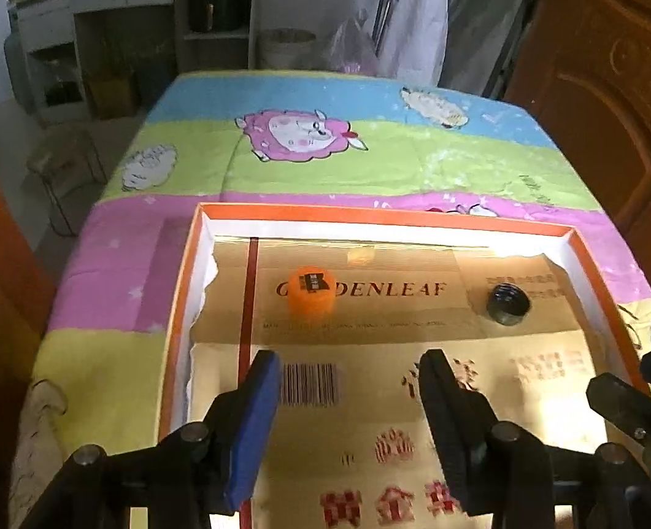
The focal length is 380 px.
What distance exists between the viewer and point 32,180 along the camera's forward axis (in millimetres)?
1221

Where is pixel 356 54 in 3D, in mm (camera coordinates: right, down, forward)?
(98, -728, 1165)

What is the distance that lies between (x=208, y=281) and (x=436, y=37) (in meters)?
1.365

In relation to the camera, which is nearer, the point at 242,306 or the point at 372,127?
the point at 242,306

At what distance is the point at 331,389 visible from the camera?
19.8 centimetres

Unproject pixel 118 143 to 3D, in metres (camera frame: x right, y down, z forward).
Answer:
(-0.902, -0.516, 1.395)

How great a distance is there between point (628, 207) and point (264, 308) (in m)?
0.714

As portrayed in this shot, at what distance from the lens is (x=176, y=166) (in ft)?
1.042

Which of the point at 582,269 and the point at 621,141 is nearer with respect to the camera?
the point at 582,269

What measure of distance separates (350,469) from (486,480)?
122 millimetres

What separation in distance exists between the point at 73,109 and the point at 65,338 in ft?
6.112

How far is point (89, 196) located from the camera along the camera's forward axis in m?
1.178

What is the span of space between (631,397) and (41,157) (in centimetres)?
135.3

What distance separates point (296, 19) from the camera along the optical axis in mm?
1648

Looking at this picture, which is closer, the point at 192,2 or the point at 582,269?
the point at 582,269

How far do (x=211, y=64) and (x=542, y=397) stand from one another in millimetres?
1728

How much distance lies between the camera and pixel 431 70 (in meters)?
1.289

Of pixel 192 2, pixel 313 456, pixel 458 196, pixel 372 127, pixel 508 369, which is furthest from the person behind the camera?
pixel 192 2

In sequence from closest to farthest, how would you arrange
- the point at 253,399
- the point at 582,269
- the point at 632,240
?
1. the point at 253,399
2. the point at 582,269
3. the point at 632,240

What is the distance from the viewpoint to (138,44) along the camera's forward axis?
4.424ft

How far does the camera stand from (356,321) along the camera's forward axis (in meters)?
0.230

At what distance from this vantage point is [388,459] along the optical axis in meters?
0.177

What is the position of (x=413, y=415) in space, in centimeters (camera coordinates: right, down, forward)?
(4.8, 8.4, 19.2)
